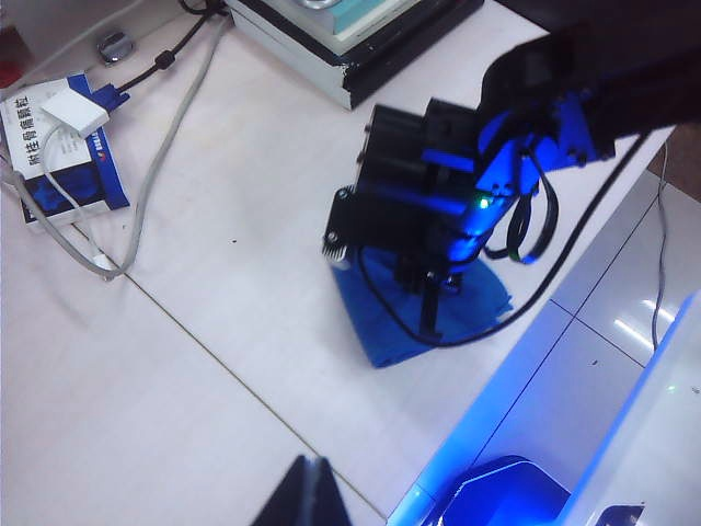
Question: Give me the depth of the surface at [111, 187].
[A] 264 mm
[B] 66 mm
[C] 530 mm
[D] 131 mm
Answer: C

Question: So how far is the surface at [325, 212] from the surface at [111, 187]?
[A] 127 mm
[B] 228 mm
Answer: B

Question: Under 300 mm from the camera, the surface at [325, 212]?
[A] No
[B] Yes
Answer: A

